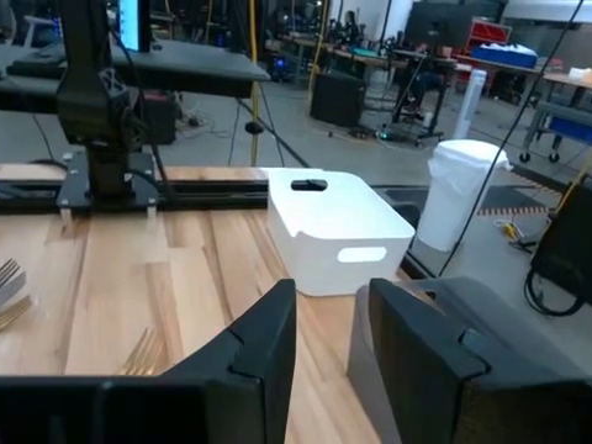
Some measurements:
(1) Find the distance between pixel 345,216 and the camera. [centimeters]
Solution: about 57.2 cm
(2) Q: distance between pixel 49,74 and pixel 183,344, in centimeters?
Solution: about 87.1 cm
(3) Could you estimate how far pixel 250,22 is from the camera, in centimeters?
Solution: about 119.9 cm
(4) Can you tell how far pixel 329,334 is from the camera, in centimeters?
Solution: about 40.3 cm
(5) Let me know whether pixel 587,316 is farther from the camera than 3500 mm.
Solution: no
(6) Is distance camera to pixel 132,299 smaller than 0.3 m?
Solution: no
